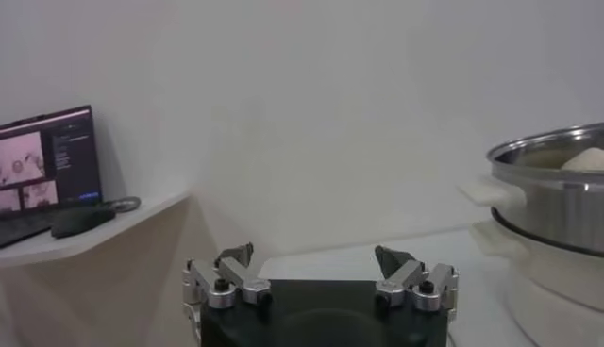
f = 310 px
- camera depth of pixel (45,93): 817mm.
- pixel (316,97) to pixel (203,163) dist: 325mm.
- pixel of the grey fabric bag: No grey fabric bag in this image.
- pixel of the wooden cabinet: Not visible.
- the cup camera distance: No cup visible.
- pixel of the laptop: (47,160)
